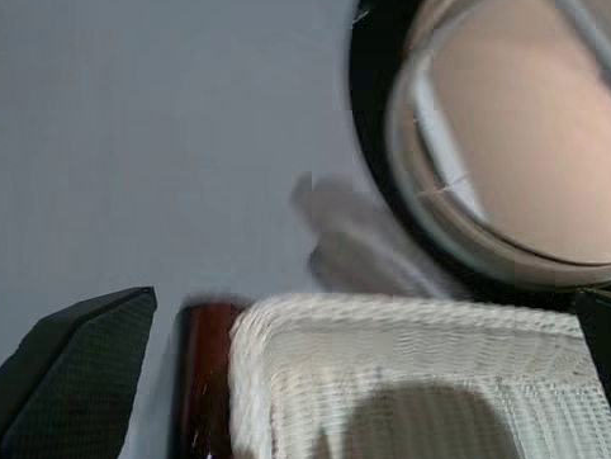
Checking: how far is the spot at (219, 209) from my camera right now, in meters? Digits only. 0.785
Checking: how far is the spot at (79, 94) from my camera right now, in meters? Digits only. 0.881
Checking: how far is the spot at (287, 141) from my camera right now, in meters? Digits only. 0.896
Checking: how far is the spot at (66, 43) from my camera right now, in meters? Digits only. 0.949
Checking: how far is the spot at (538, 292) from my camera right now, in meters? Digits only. 0.410
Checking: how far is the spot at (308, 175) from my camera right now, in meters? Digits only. 0.857
